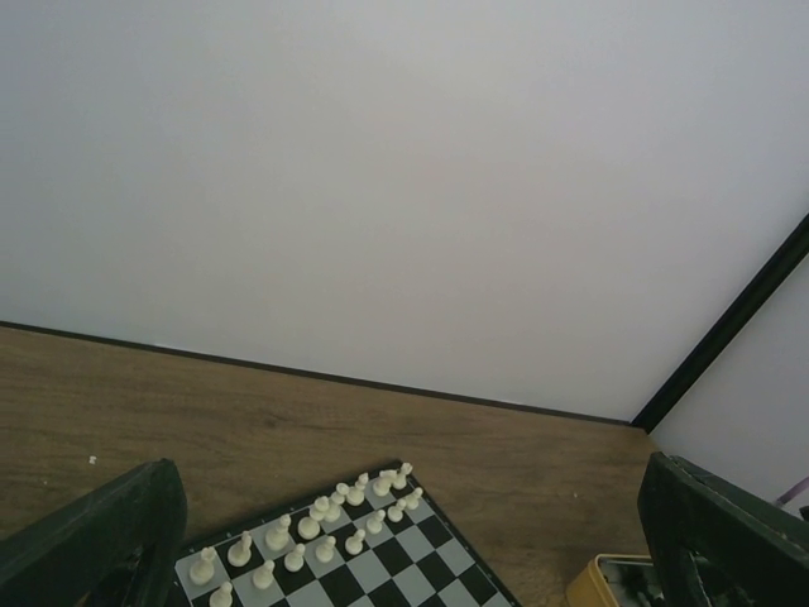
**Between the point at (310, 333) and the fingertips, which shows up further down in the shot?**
the fingertips

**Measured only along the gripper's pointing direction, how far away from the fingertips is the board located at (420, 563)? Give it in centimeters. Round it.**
~25 cm

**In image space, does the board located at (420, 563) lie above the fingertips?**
no

